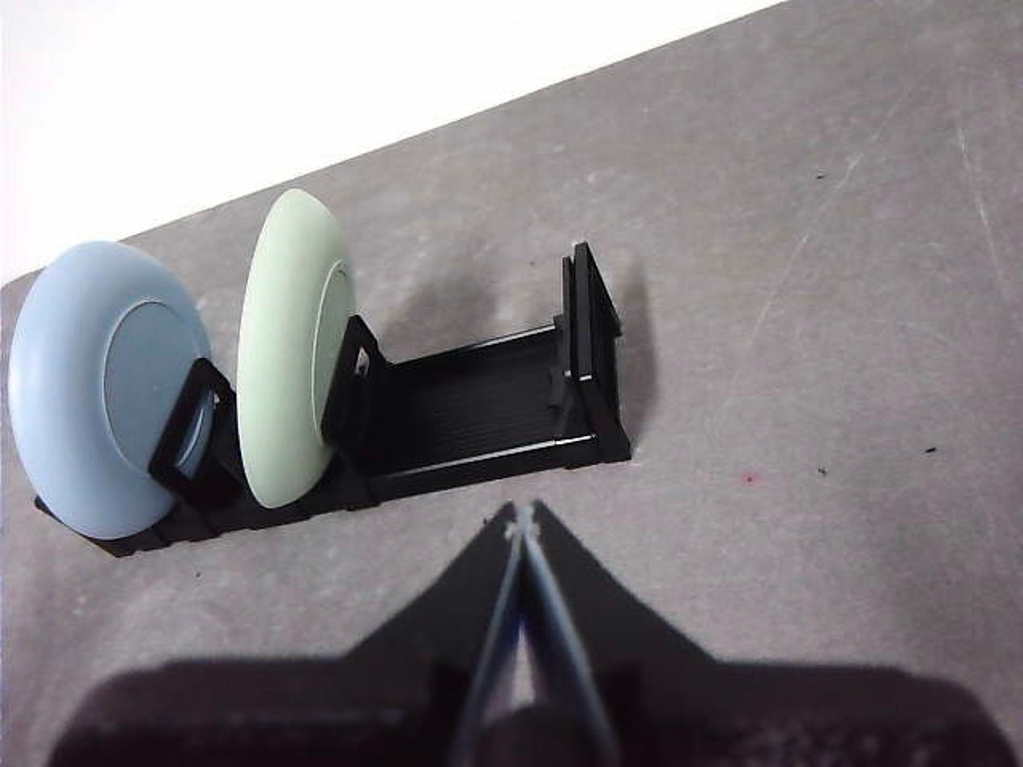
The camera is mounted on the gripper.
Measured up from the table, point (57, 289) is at 7 inches.
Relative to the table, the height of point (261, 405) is 5 inches.
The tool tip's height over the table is 10 inches.
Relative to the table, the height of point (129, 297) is 6 inches.
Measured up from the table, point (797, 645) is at 0 inches.
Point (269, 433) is 5 inches above the table.
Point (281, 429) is 4 inches above the table.
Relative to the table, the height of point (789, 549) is 0 inches.
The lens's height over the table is 14 inches.
